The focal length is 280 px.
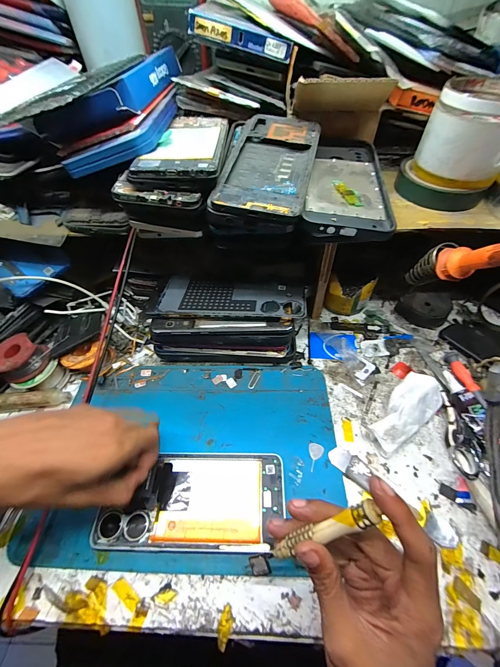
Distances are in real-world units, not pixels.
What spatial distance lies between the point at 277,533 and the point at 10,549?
236 mm

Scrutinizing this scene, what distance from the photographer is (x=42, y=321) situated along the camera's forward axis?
1.248 feet

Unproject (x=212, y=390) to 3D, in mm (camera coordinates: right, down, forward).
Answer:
(-45, 69, 337)

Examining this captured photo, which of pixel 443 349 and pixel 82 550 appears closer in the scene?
pixel 82 550

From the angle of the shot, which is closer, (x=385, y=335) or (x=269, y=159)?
(x=269, y=159)

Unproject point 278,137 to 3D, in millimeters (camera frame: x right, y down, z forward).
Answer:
(28, -192, 276)

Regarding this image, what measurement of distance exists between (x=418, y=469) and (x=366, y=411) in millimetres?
70

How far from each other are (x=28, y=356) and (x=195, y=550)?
26.5 centimetres

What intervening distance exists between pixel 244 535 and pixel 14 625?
0.189m

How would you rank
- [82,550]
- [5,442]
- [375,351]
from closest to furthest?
[5,442]
[82,550]
[375,351]

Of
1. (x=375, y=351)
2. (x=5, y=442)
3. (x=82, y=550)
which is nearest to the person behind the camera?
(x=5, y=442)

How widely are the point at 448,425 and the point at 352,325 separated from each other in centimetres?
15.7

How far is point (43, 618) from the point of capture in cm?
21.9

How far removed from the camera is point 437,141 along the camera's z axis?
0.279 meters

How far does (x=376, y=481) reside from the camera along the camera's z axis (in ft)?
0.508

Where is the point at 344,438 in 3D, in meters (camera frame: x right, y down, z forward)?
(0.099, 0.111, 0.297)

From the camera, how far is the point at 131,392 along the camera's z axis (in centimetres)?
34.0

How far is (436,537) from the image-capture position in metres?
0.240

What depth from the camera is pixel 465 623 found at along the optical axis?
0.210m

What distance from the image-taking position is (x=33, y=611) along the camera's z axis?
0.222 metres

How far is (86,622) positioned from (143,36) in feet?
2.064

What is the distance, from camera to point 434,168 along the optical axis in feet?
0.936

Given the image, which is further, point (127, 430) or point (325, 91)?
point (325, 91)
